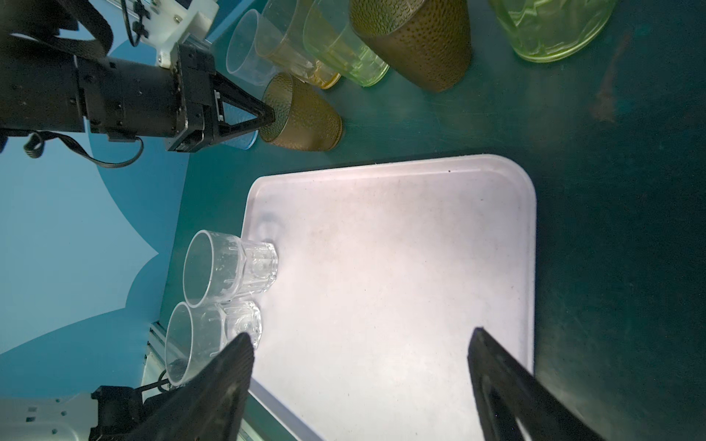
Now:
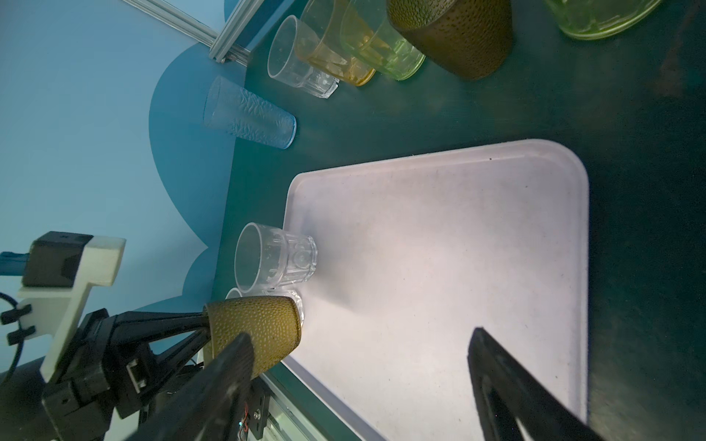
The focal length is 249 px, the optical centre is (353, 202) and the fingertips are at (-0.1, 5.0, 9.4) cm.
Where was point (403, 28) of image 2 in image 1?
[365, 35]
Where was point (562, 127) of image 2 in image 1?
[513, 144]
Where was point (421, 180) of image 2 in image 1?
[383, 189]
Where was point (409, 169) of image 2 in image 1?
[372, 177]
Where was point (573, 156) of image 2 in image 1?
[523, 173]
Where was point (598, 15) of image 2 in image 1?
[546, 40]
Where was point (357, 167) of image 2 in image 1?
[320, 173]
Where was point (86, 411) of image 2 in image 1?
out of view
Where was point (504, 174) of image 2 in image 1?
[462, 186]
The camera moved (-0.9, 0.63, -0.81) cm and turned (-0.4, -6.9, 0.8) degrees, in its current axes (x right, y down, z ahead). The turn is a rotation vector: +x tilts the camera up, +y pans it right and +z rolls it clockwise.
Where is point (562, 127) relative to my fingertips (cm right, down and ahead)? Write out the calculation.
Match in image 1: (513, 144)
Lens distortion: small
With the camera's turn undone = (513, 144) rotated by (0.4, 6.9, -0.8) degrees = (559, 134)
Shift in y = 134 - 127 = 7 px, too small to triangulate
Depth by eye ~ 18.1 cm
Right of the camera ~ 15.2 cm
Down from the camera ~ -5.1 cm
From the fingertips = (right, down, depth) - fingertips = (15.2, -5.1, 18.1) - (-0.1, 5.0, 9.4) = (15.3, -10.1, 8.7) cm
Between the fingers? no
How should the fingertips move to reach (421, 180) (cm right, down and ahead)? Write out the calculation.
Match in image 1: (383, 189)
Lens distortion: small
With the camera's turn undone = (383, 189) rotated by (0.4, 6.9, -0.8) degrees = (414, 186)
Shift in x = 414 - 421 = -7 px, too small to triangulate
Depth by eye ~ 25.7 cm
Right of the camera = (x - centre x) * depth / focal length = (421 - 353) * 25.7 / 249 = 7.0 cm
Down from the camera = (y - centre y) * depth / focal length = (180 - 202) * 25.7 / 249 = -2.3 cm
From the fingertips = (right, down, depth) - fingertips = (7.0, -2.3, 25.7) - (-0.1, 5.0, 9.4) = (7.1, -7.3, 16.3) cm
Between the fingers? no
